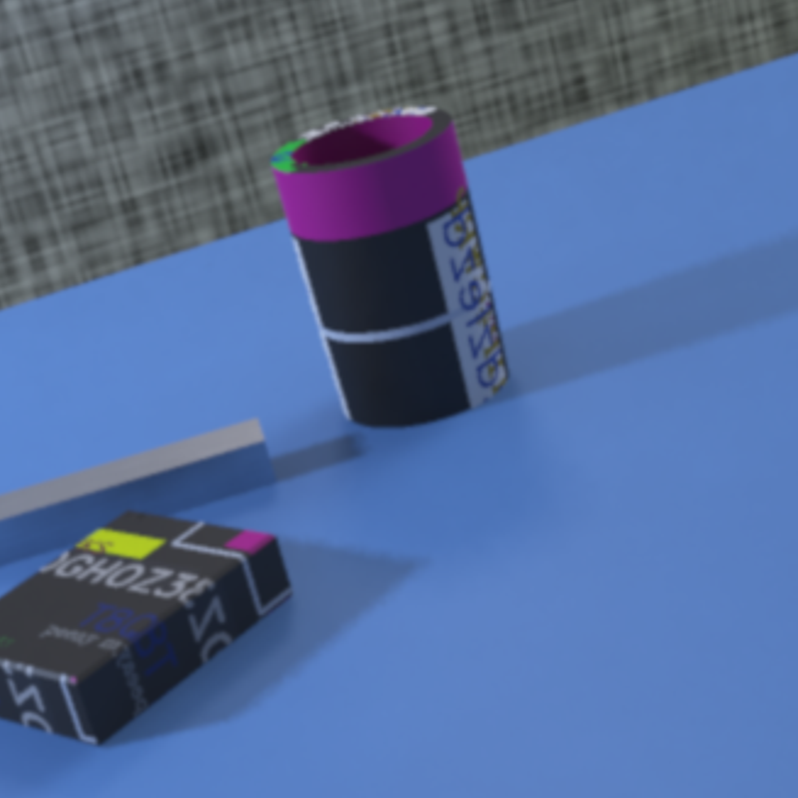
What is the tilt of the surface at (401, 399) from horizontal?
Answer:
Approximately 88°
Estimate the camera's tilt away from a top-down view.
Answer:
Approximately 68°
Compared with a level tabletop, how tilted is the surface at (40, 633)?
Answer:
Approximately 0°
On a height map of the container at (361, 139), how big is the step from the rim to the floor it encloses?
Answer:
Approximately 6.1 centimeters
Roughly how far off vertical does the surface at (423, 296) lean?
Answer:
Approximately 1°
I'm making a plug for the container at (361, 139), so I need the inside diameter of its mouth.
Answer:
Approximately 3.3 centimeters
